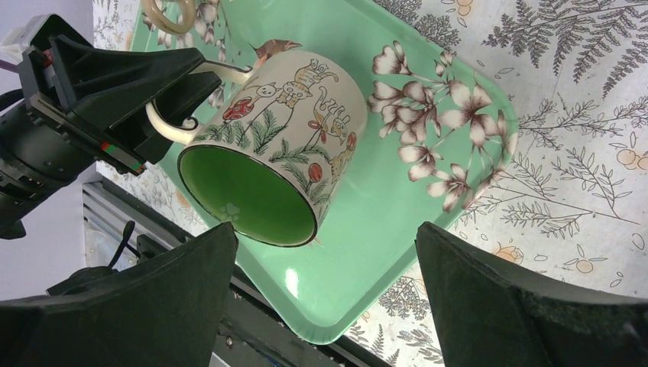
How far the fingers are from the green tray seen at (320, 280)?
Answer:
0.215 metres.
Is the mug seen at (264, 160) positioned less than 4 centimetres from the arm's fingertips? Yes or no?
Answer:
No.
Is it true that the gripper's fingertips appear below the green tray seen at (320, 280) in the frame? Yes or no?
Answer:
No.
